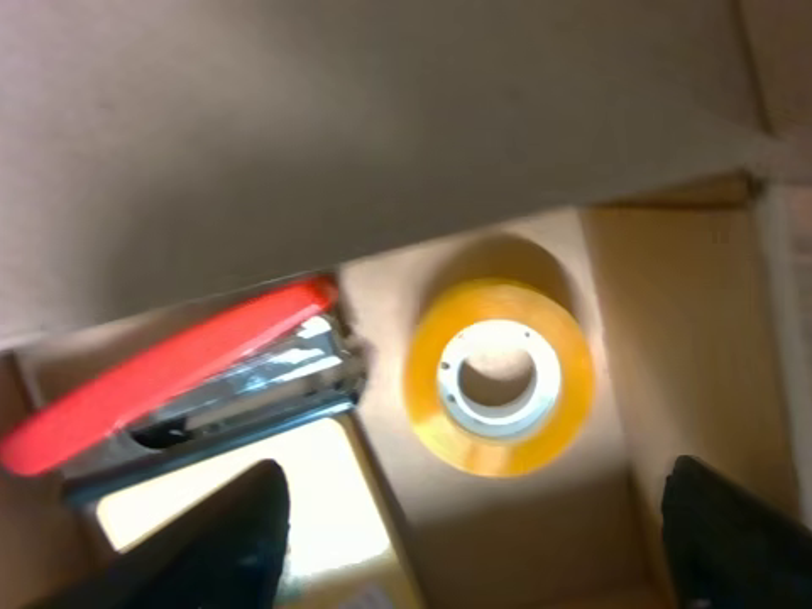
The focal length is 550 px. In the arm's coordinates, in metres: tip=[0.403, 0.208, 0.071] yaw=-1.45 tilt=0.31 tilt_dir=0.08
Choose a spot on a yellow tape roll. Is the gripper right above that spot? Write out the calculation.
Yellow tape roll: at (491, 442)
Spot straight below the gripper: (466, 388)
Offset right in the image ≈ 0.007 m
Offset up in the image ≈ -0.016 m
Image right, in the arm's axes = (cos(yaw), sin(yaw)) = (cos(-1.45), sin(-1.45)) = (0.121, -0.993)
Image up, in the arm's axes = (-sin(yaw), cos(yaw)) = (0.993, 0.121)
Move = offset right × image right + offset up × image up = 0.007 × (0.121, -0.993) + (-0.016) × (0.993, 0.121) = (-0.015, -0.009) m
New position = tip + move = (0.403, 0.208) + (-0.015, -0.009) = (0.388, 0.199) m
Distance to move = √((-0.015)² + (-0.009)²) = 0.017 m
Lined up (within 0.02 m)? 0.017 < 0.02, so yes
